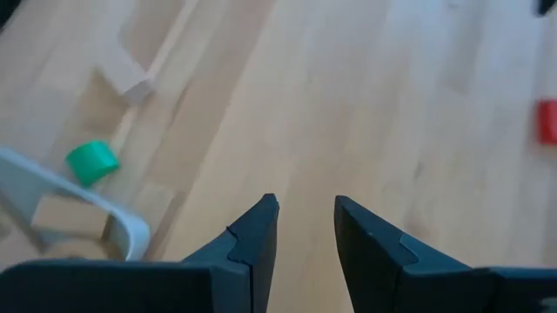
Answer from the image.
If the photo were read like a map with north at the top, which of the wood block at (61, 217) or the green block at (91, 161) would be further south? Answer in JSON.
=> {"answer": "the wood block"}
If air were blown at the green block at (91, 161) from the outside inward toward the photo's middle, which way would the green block at (91, 161) be pushed, right or left? Answer in JSON.
=> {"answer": "right"}
